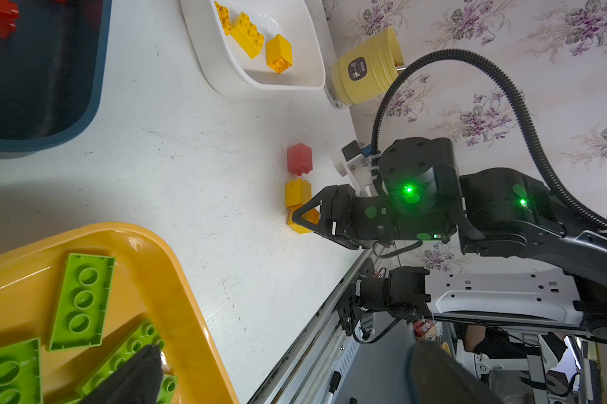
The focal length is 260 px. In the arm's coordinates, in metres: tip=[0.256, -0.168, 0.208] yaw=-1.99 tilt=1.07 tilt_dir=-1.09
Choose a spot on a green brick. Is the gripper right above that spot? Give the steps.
Green brick: at (87, 279)
Spot straight below the gripper: (107, 321)
Gap right in the picture ≈ -0.021 m
Gap up in the picture ≈ 0.031 m
Picture right, in the arm's axes = (cos(yaw), sin(yaw)) = (cos(-1.99), sin(-1.99)) = (-0.407, -0.913)
Picture up, in the arm's axes = (-sin(yaw), cos(yaw)) = (0.913, -0.407)
Move = gap right · picture right + gap up · picture up = -0.021 · (-0.407, -0.913) + 0.031 · (0.913, -0.407) = (0.037, 0.007) m
Goal = tip + move = (0.256, -0.168) + (0.037, 0.007) = (0.293, -0.161) m
Length of the move = √(0.037² + 0.007²) = 0.038 m
Lined up (within 0.02 m)? 0.038 ≥ 0.02, so no
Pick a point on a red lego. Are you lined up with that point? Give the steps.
Red lego: at (299, 152)
Spot straight below the gripper: (107, 321)
Gap right in the picture ≈ 0.235 m
Gap up in the picture ≈ 0.234 m
Picture right, in the arm's axes = (cos(yaw), sin(yaw)) = (cos(-1.99), sin(-1.99)) = (-0.407, -0.913)
Picture up, in the arm's axes = (-sin(yaw), cos(yaw)) = (0.913, -0.407)
Move = gap right · picture right + gap up · picture up = 0.235 · (-0.407, -0.913) + 0.234 · (0.913, -0.407) = (0.118, -0.310) m
Goal = tip + move = (0.256, -0.168) + (0.118, -0.310) = (0.374, -0.478) m
Length of the move = √(0.118² + (-0.310)²) = 0.332 m
Lined up (within 0.02 m)? 0.332 ≥ 0.02, so no
